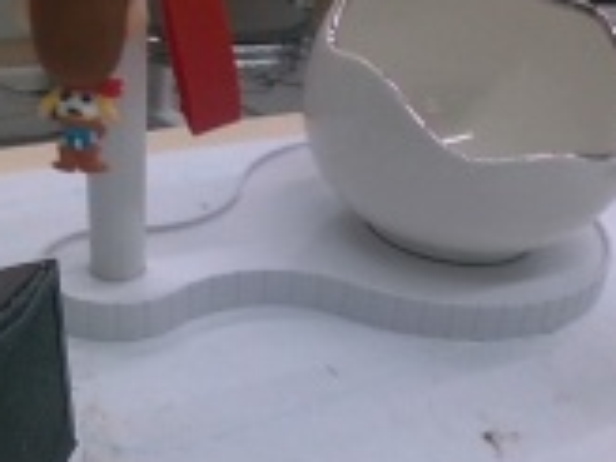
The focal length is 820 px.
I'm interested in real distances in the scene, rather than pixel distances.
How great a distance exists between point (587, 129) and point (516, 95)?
41 mm

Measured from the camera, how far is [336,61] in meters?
0.296

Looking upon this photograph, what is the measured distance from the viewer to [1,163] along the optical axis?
40.9 centimetres

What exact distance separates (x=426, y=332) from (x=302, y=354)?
0.051m

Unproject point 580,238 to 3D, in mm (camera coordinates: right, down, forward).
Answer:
(123, 4, 370)

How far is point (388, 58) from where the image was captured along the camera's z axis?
1.188 feet

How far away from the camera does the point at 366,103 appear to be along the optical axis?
0.288 meters

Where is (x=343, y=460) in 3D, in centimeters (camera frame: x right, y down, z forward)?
(1.1, 6.8, 23.8)

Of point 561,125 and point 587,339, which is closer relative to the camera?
point 587,339

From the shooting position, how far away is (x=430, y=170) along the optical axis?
28.3 centimetres

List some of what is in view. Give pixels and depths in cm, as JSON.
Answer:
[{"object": "bowl", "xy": [478, 114], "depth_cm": 38.6}]

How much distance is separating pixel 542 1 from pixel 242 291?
0.593 ft

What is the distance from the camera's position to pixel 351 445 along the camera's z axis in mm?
244

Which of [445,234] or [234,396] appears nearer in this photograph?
[234,396]

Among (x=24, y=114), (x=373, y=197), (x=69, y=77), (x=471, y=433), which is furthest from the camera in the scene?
(x=24, y=114)

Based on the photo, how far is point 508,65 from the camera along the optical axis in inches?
14.68

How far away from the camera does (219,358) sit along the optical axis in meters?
0.276

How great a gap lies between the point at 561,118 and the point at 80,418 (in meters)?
0.241
